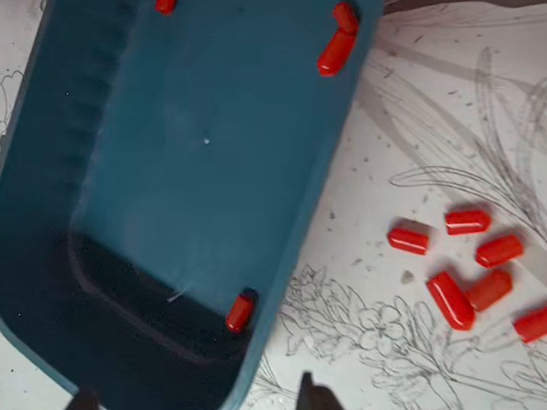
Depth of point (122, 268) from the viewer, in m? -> about 0.312 m
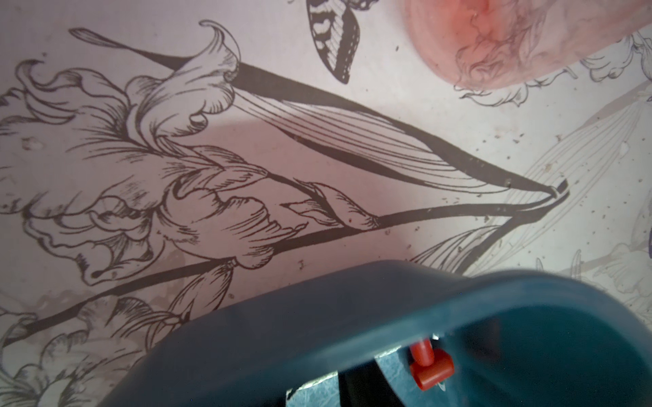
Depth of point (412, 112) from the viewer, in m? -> about 0.110 m
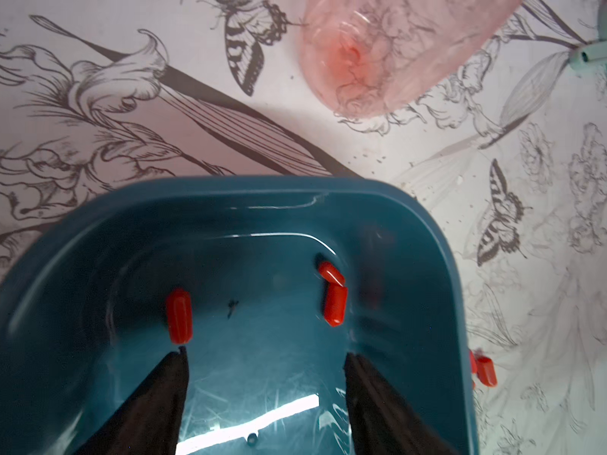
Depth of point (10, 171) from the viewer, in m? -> about 0.092 m
